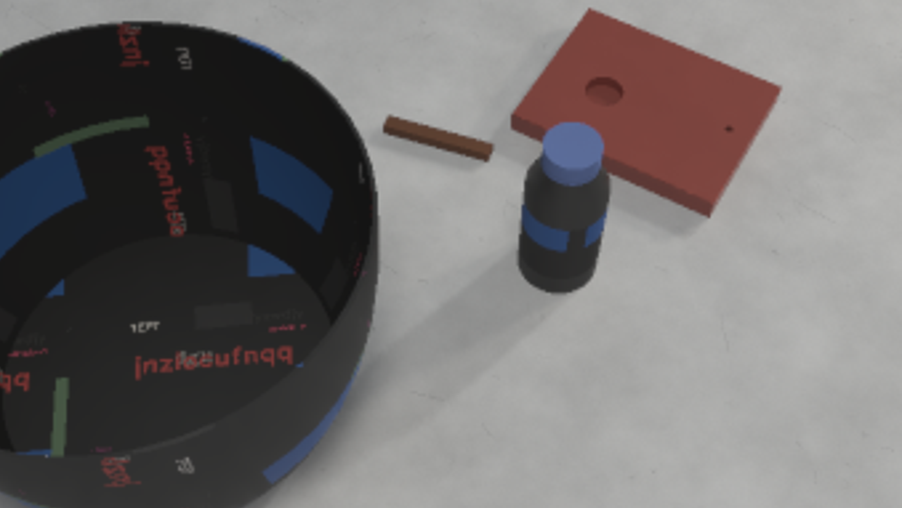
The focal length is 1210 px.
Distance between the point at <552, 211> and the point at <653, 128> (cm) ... 13.8
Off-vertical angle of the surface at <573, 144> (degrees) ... 90
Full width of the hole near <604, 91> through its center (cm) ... 2.3
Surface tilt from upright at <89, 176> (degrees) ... 14
